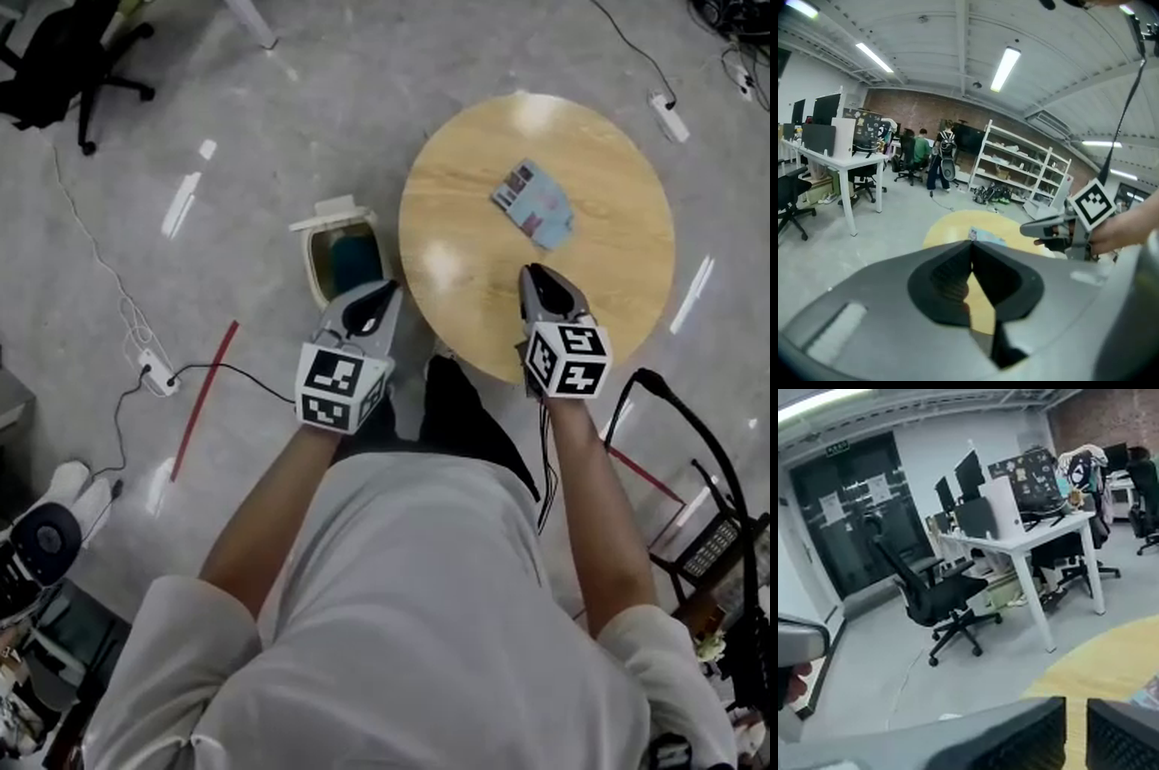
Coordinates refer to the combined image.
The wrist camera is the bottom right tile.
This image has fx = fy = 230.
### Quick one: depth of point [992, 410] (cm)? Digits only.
411.5

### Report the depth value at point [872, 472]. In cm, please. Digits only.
407.7

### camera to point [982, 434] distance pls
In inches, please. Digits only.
165.6

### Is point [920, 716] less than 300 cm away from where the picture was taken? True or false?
true

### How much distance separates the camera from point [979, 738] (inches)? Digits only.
3.0

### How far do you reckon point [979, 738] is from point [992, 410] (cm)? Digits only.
522.4

